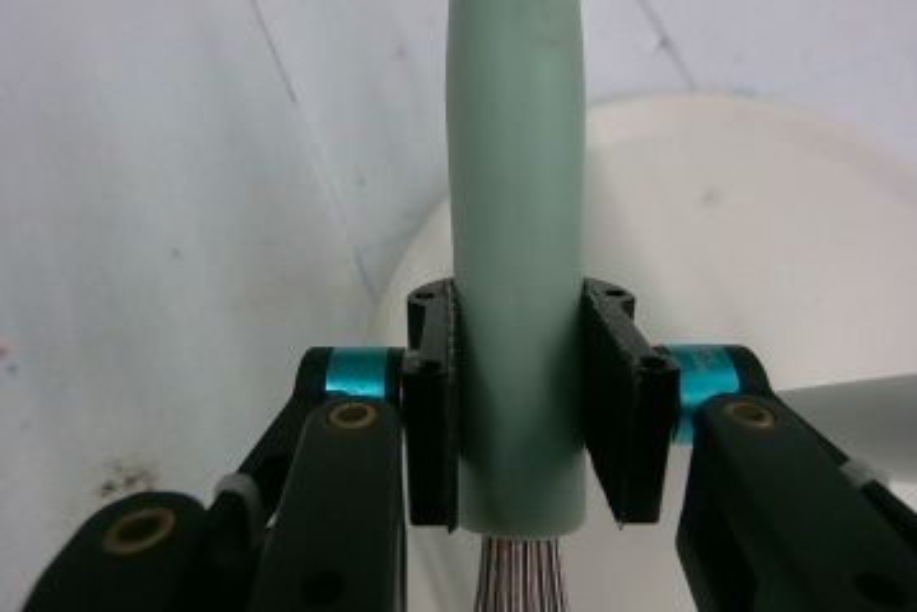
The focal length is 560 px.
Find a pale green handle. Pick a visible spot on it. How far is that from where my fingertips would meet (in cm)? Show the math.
Where the fingertips would meet: pixel (502, 337), depth ≈ 11.2 cm
Pale green handle: pixel (515, 100), depth ≈ 8.4 cm
Ahead = object depth - fingertip depth = 8.4 - 11.2 = -2.8 cm
Right of the fingertips ≈ 0.0 cm
Down from the fingertips ≈ -3.8 cm
Straight-line distance = sqrt(ahead^2 + right^2 + down^2) = sqrt((-2.8)^2 + 0.0^2 + (-3.8)^2) = 4.7 cm
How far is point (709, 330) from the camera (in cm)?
15.4
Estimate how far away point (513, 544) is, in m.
0.094
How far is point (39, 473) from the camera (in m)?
0.144
